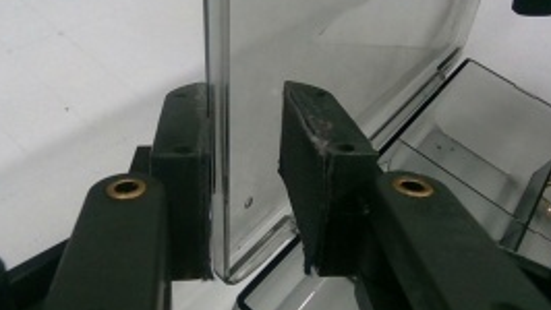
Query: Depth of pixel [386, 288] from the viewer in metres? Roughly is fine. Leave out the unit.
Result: 0.08
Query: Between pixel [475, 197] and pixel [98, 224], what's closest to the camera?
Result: pixel [98, 224]
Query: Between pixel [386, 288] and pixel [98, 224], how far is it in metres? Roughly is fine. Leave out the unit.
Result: 0.05
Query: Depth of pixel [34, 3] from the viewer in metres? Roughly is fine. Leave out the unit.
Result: 0.25
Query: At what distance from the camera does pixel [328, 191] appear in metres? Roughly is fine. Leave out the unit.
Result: 0.08
